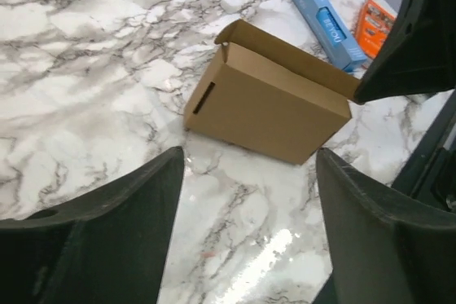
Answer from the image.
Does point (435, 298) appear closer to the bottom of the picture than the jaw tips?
yes
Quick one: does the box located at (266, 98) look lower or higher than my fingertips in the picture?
higher
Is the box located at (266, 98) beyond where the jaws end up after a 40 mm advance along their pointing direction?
yes
